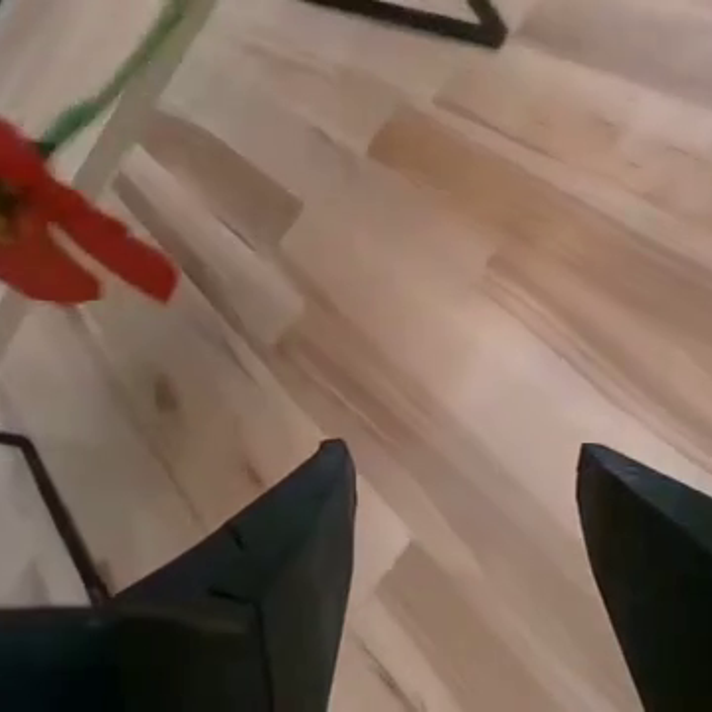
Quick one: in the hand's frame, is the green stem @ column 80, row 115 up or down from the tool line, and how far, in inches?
up: 2.2
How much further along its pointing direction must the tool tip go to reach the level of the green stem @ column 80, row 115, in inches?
6.7
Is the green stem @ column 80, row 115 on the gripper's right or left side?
left
